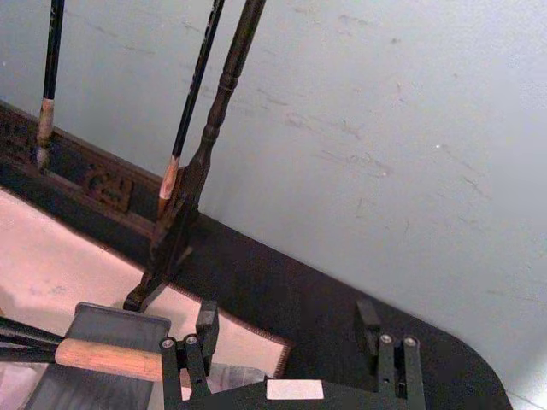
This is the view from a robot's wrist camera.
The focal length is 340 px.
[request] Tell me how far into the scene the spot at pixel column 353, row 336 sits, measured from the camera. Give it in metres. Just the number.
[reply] 0.364
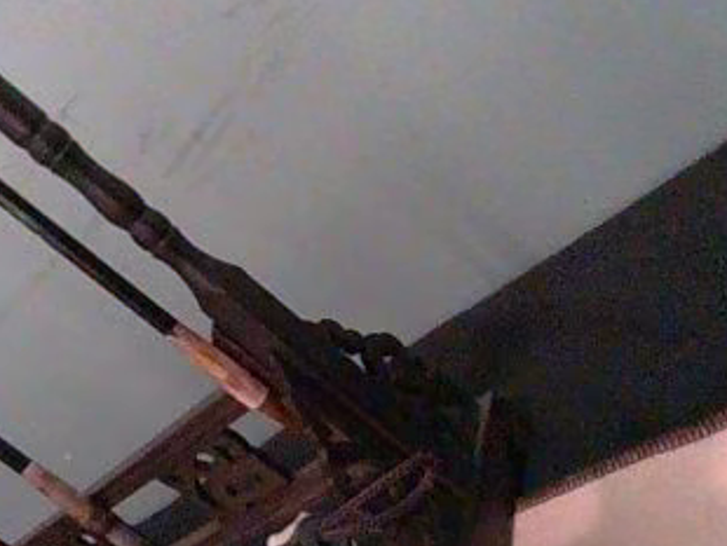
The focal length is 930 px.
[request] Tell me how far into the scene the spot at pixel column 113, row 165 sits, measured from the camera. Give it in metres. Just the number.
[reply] 0.482
